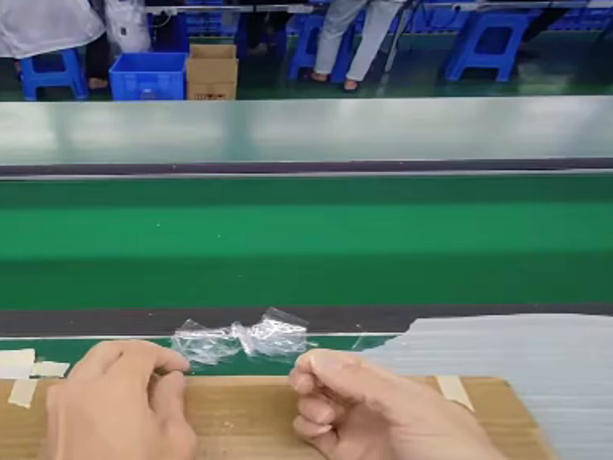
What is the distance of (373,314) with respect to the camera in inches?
16.48

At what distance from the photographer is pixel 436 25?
15.944 ft

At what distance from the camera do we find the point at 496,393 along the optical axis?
0.355 meters

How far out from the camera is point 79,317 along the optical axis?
35.4cm

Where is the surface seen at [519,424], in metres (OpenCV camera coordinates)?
(0.131, 0.163, 0.333)

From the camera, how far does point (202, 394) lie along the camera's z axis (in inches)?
11.91

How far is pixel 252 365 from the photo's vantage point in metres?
0.346

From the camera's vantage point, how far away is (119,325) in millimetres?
349

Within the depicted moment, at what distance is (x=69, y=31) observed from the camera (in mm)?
2897

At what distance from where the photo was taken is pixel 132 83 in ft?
9.243
